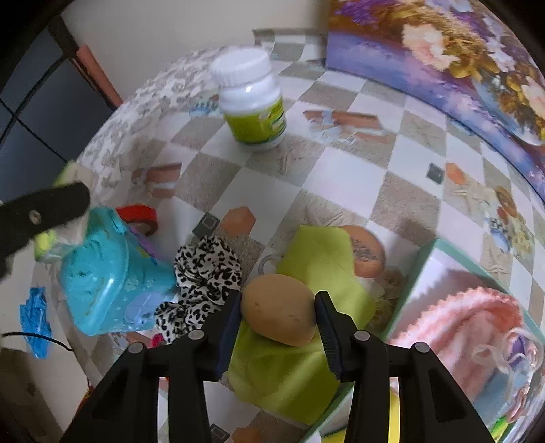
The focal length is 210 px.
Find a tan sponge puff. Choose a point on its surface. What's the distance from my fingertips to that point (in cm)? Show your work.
Where the fingertips would meet: pixel (277, 297), depth ≈ 12.9 cm
Tan sponge puff: pixel (279, 308), depth ≈ 11.0 cm
Ahead = object depth − fingertip depth = 11.0 − 12.9 = -1.9 cm
Right of the fingertips ≈ 0.1 cm
Down from the fingertips ≈ 0.1 cm
Distance = √(ahead² + right² + down²) = √((-1.9)² + 0.1² + 0.1²) = 1.9 cm
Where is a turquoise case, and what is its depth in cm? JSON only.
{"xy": [112, 273], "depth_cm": 9.3}
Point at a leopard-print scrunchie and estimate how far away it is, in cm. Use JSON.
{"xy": [201, 276], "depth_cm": 15.1}
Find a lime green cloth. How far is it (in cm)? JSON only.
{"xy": [289, 369], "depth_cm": 12.9}
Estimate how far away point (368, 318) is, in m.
0.140
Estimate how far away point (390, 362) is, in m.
0.063
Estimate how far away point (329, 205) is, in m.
0.176
